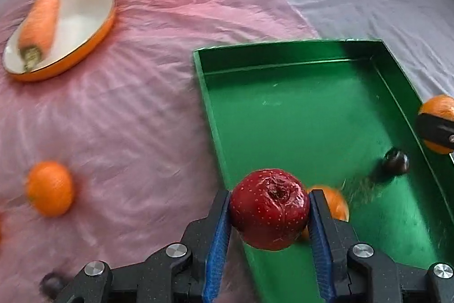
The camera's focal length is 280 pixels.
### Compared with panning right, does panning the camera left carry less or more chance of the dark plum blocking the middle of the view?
less

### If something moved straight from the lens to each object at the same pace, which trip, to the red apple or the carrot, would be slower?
the carrot

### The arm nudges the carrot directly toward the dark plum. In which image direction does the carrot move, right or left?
right

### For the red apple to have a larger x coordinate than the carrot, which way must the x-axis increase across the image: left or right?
right

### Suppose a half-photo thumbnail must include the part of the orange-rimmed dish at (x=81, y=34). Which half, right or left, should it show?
left

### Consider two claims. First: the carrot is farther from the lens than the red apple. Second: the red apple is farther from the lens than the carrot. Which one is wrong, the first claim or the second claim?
the second claim

